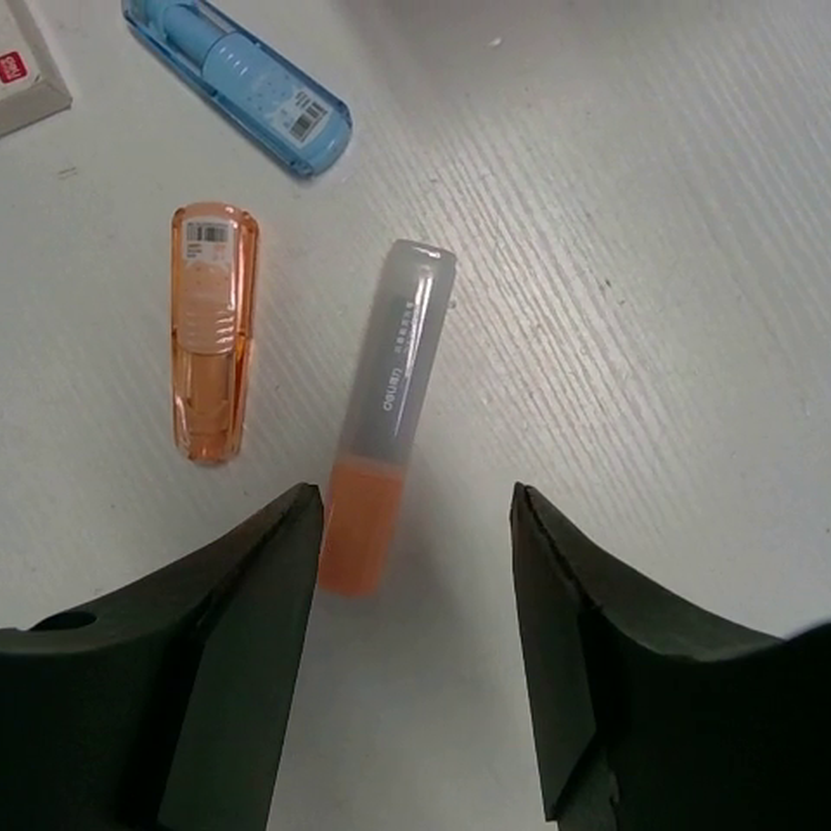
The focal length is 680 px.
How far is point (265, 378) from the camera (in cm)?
23.5
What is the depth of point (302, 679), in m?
0.240
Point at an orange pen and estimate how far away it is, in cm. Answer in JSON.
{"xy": [418, 276], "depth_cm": 22.4}
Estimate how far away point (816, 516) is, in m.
0.240
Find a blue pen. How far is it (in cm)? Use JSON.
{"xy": [298, 122], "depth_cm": 21.7}
